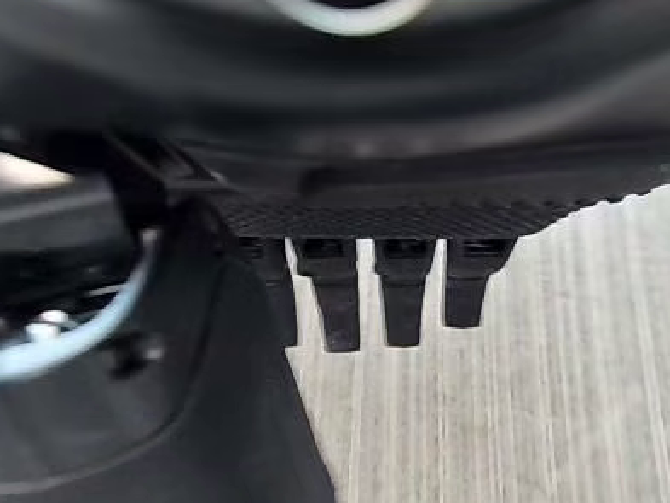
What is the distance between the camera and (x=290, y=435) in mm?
67

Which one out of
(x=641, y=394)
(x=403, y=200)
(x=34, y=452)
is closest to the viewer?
(x=34, y=452)

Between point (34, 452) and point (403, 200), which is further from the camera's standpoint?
point (403, 200)

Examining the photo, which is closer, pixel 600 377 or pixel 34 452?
pixel 34 452

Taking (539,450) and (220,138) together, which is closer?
(220,138)

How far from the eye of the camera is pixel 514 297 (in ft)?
1.811

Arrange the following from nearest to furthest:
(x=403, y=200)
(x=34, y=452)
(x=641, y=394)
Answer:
(x=34, y=452)
(x=403, y=200)
(x=641, y=394)

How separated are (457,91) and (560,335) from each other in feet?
1.702

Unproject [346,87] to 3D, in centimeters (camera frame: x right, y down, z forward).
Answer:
(0.1, -1.7, 5.6)

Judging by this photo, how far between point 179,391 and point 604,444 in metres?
0.517

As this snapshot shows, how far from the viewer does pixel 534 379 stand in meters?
0.507

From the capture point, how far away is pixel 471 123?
6.0 cm

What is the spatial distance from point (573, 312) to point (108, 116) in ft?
1.775

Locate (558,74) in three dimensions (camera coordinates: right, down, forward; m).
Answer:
(0.024, -0.019, 0.055)

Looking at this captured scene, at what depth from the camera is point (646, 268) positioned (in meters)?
0.503

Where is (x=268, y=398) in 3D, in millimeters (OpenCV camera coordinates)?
(-8, 18, 63)

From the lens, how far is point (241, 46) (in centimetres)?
5.2

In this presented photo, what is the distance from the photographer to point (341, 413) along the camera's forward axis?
596 mm

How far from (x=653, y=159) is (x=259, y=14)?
0.051 metres

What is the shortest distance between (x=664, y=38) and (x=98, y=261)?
0.062 metres

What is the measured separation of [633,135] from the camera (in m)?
0.062

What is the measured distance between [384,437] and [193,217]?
54.4 centimetres

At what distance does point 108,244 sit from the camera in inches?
2.17
